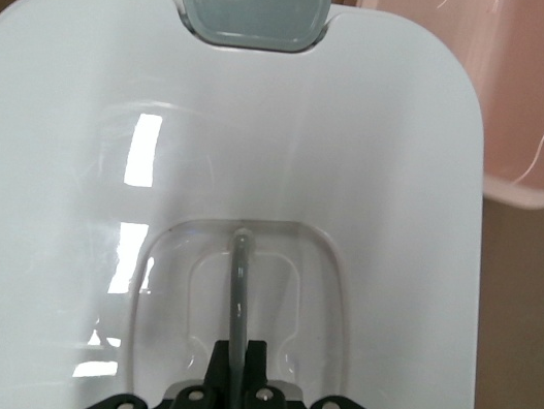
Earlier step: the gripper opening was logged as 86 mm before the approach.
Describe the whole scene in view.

A glossy white plastic surface with rounded corners fills most of the view, with a grey tab-like piece at its top edge. A clear, rounded-corner piece and a grey rod sit near the black gripper parts at the bottom. Part of a pink plastic item and a brown surface show on the right.

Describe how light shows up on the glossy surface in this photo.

Bright white reflections appear on the left side of the shiny surface.

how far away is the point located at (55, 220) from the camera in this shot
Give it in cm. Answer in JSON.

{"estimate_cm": 16.5}

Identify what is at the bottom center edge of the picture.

It is a black mechanical part with visible screws, likely the gripper.

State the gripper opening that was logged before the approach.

86 mm

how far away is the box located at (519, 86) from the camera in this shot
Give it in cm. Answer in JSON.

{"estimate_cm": 36.9}

